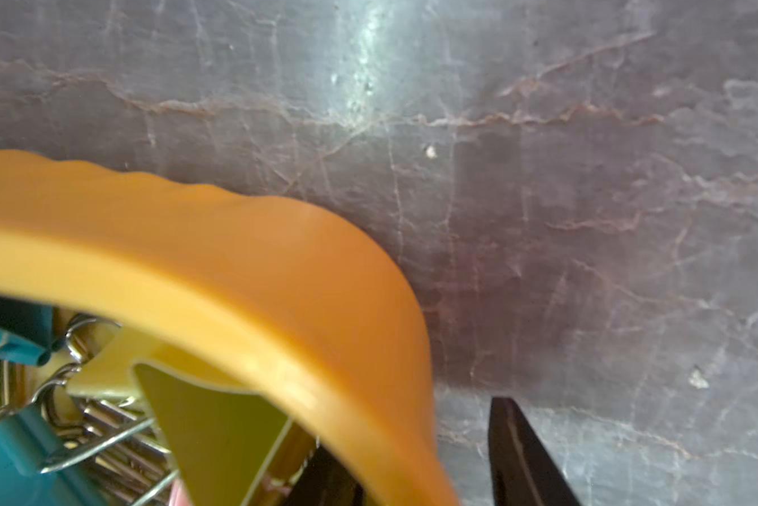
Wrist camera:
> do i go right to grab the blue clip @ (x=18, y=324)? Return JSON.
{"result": false}
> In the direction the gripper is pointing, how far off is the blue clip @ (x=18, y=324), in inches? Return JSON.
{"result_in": 0.6}
